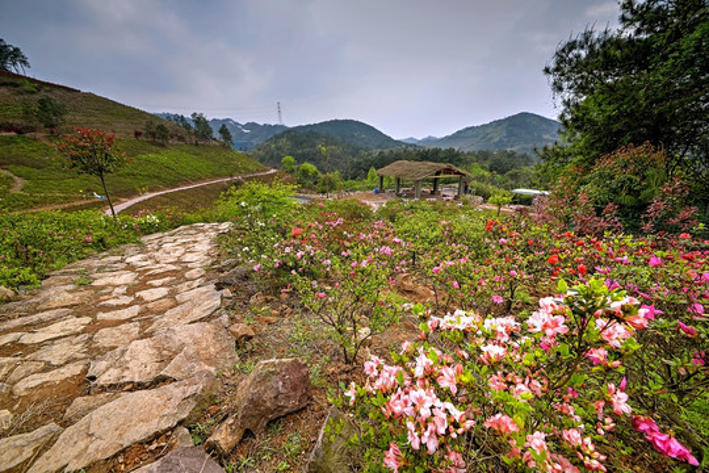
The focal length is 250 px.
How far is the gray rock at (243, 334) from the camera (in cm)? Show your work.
Opposite edges: (235, 323), (248, 341)
Real size ≈ 22.5 cm
Size in the image = √((248 - 235)² + (341 - 323)²) = 22 px
Depth = focal length × real size / size in the image = 250 × 22.5 / 22 = 255.7 cm
